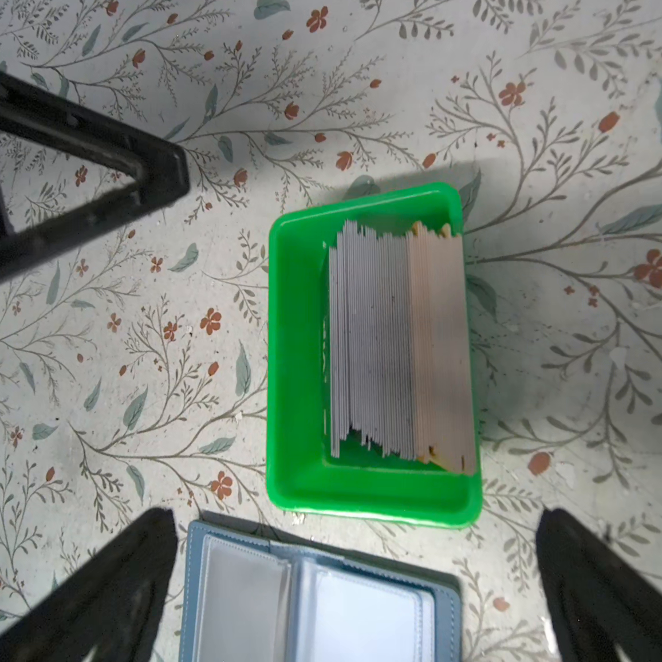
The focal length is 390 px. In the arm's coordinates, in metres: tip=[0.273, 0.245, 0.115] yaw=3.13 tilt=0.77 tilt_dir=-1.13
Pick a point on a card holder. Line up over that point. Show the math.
Card holder: at (193, 575)
Where the gripper would land: (424, 473)
Gap right in the picture: about -0.144 m
Gap up in the picture: about -0.064 m
Picture right, in the arm's axes = (cos(yaw), sin(yaw)) = (cos(3.13), sin(3.13)) = (-1.000, 0.012)
Picture up, in the arm's axes = (-sin(yaw), cos(yaw)) = (-0.012, -1.000)
Move = gap right * picture right + gap up * picture up = -0.144 * (-1.000, 0.012) + (-0.064) * (-0.012, -1.000) = (0.145, 0.062) m
New position = tip + move = (0.273, 0.245) + (0.145, 0.062) = (0.418, 0.307) m
Distance to move = sqrt(0.145^2 + 0.062^2) = 0.158 m
Lined up already (within 0.02 m)? 0.158 >= 0.02, so no
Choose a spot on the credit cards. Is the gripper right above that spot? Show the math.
Credit cards: at (391, 343)
Where the gripper would land: (424, 473)
Gap right in the picture: about -0.007 m
Gap up in the picture: about 0.050 m
Picture right, in the arm's axes = (cos(yaw), sin(yaw)) = (cos(3.13), sin(3.13)) = (-1.000, 0.012)
Picture up, in the arm's axes = (-sin(yaw), cos(yaw)) = (-0.012, -1.000)
Move = gap right * picture right + gap up * picture up = -0.007 * (-1.000, 0.012) + 0.050 * (-0.012, -1.000) = (0.006, -0.050) m
New position = tip + move = (0.273, 0.245) + (0.006, -0.050) = (0.279, 0.195) m
Distance to move = sqrt(0.006^2 + (-0.050)^2) = 0.050 m
Lined up (within 0.02 m)? 0.050 >= 0.02, so no
